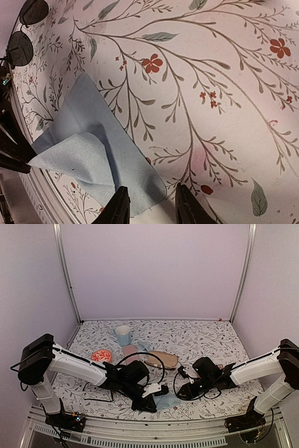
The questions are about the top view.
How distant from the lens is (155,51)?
0.11m

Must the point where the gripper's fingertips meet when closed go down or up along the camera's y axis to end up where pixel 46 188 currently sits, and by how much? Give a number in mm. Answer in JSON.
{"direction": "down", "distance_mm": 60}

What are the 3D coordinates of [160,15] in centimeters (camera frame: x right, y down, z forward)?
(0.8, -7.5, 10.9)

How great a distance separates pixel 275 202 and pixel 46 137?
0.23 meters

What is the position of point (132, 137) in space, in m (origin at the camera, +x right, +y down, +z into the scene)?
(-0.013, 0.019, 0.114)

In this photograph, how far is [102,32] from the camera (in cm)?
13.7

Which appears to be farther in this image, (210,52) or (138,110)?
(138,110)

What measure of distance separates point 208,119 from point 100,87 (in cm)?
9.1

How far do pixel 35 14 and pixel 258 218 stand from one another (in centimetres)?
39.5

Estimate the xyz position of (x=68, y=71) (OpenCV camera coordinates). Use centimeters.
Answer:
(-9.1, -4.5, 15.9)

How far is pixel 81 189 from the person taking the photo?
0.14 meters

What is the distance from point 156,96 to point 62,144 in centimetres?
9.6

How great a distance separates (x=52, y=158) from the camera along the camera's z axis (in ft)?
0.41

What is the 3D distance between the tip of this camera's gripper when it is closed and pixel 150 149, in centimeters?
2.9

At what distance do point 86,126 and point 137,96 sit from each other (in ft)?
0.19

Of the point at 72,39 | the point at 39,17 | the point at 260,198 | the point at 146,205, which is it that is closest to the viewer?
the point at 260,198

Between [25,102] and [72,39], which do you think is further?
[25,102]

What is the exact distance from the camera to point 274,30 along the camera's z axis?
7.1 cm

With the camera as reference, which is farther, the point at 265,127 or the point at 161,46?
the point at 161,46

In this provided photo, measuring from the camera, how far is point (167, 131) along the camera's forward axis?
0.10m

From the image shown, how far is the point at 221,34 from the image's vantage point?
0.09 metres

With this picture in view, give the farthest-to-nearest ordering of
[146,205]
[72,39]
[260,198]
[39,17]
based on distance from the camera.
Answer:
[39,17]
[72,39]
[146,205]
[260,198]

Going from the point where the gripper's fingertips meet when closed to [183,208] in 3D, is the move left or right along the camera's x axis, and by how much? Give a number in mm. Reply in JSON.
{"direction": "right", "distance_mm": 17}

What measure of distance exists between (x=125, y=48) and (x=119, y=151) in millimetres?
83

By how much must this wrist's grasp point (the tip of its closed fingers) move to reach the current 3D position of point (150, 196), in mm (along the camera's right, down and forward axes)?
(-1, 9, 11)

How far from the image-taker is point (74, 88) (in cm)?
15.0

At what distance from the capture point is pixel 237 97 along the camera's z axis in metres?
0.08
